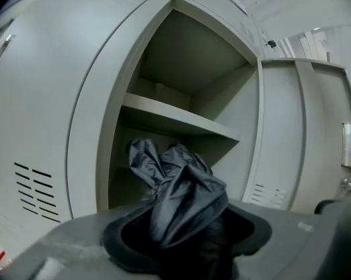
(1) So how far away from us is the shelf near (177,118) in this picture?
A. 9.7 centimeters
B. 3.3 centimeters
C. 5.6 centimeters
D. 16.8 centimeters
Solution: D
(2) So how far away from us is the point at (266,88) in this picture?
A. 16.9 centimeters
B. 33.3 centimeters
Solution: A
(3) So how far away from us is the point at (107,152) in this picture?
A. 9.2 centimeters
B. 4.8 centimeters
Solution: A
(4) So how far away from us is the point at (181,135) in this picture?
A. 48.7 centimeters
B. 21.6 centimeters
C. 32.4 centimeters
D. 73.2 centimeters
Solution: A
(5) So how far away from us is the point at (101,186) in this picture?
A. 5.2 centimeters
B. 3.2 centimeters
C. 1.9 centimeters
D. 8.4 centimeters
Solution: D
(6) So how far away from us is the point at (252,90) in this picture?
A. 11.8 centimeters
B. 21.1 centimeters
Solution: B
